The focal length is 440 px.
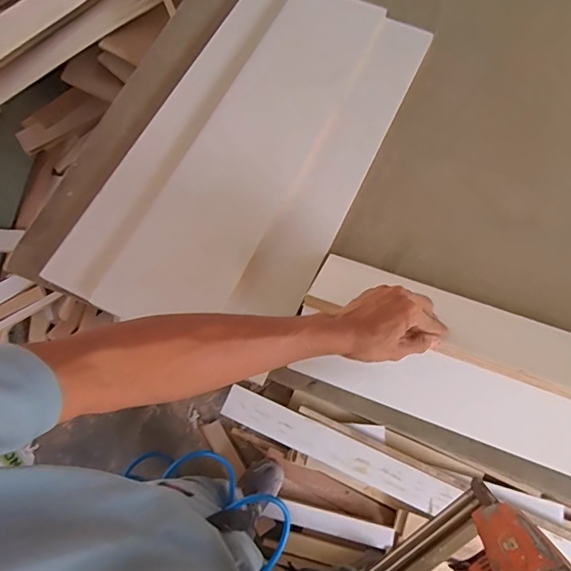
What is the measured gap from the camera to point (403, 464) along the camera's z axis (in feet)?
3.970

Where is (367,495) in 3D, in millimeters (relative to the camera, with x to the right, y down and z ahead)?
(227, 580, 1223)

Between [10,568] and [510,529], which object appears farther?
[510,529]

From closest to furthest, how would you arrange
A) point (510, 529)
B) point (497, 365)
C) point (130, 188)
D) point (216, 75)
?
point (510, 529) → point (497, 365) → point (130, 188) → point (216, 75)

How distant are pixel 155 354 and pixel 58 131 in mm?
1169

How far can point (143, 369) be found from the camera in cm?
37.6

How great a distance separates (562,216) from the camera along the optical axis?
2.371 ft

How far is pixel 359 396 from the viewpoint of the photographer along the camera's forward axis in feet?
1.984

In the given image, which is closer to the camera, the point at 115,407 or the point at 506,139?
the point at 115,407

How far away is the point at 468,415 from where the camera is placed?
0.579 meters

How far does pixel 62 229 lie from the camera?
2.318 ft

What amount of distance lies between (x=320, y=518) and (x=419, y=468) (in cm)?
30.4

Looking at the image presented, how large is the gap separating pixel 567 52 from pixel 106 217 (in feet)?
2.989

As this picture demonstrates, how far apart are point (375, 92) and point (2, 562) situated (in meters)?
0.796

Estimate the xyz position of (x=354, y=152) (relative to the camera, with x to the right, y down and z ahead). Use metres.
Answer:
(0.116, -0.224, 0.742)

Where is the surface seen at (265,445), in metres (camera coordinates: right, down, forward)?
(-0.059, 0.472, 1.312)

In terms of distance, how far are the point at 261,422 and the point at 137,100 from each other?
35.07 inches

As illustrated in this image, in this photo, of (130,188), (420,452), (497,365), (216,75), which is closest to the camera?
(497,365)

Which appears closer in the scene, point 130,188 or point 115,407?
point 115,407

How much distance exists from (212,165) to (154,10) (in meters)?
0.789

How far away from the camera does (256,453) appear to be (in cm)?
129.9

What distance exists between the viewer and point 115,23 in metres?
1.209

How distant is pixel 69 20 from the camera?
4.044 feet
